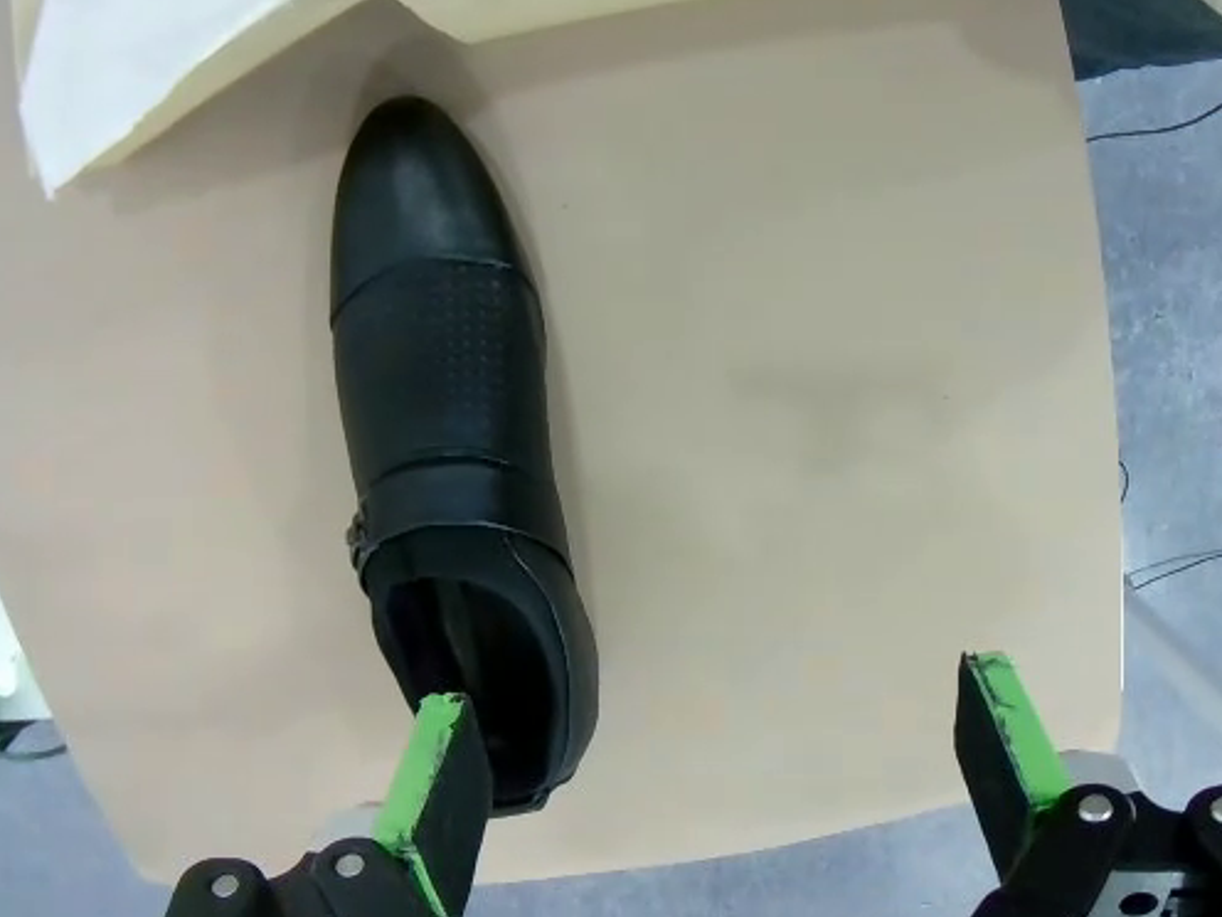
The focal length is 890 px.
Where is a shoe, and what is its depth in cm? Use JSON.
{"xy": [457, 457], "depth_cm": 28.9}
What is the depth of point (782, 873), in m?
1.46
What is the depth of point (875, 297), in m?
0.36
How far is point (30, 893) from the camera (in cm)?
144.8
